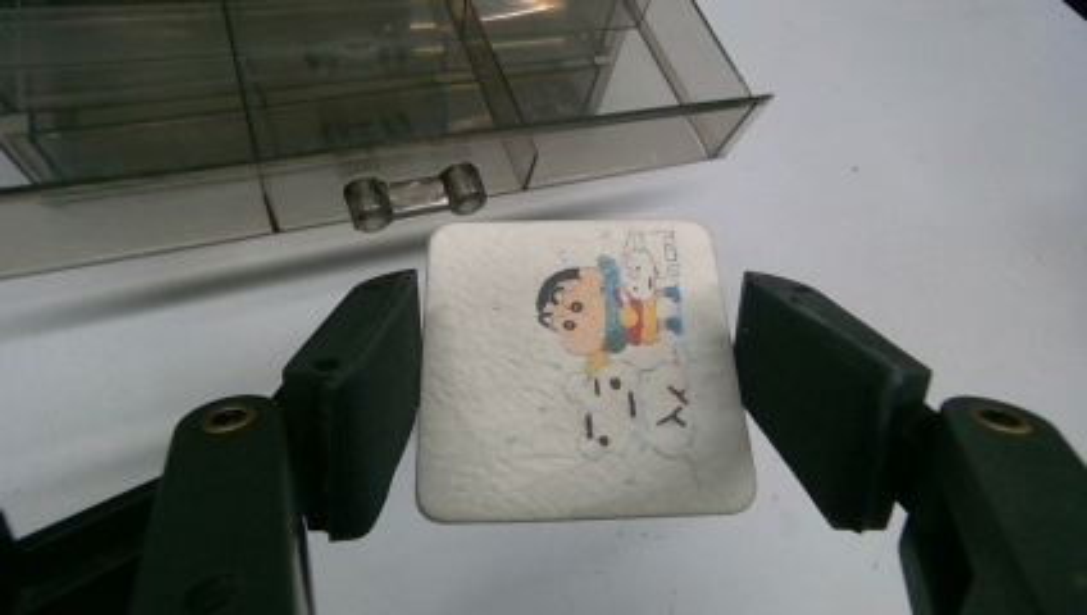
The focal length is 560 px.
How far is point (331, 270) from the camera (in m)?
0.217
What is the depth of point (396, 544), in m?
0.177
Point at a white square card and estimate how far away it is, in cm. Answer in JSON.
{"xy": [583, 372], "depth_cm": 9.7}
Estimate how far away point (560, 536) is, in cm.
18.8
